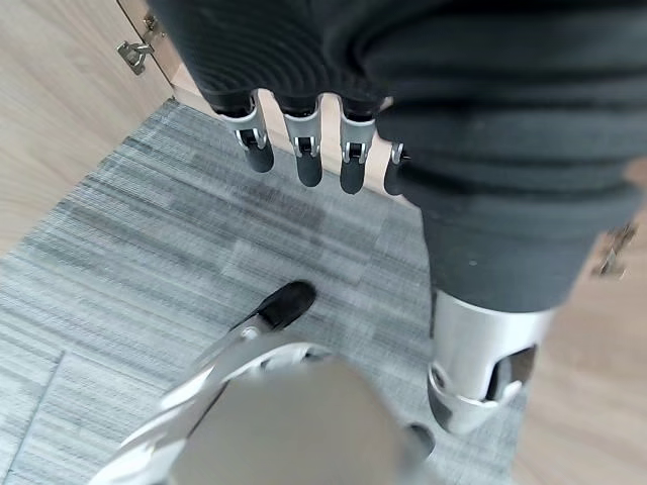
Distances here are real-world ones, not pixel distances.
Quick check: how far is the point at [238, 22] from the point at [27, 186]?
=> about 60.1 centimeters
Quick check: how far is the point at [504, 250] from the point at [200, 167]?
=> about 64.6 centimeters
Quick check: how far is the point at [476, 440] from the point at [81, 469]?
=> about 72.4 centimeters
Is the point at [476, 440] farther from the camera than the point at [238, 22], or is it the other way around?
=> the point at [476, 440]
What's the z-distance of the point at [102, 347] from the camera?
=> about 57.1 centimeters
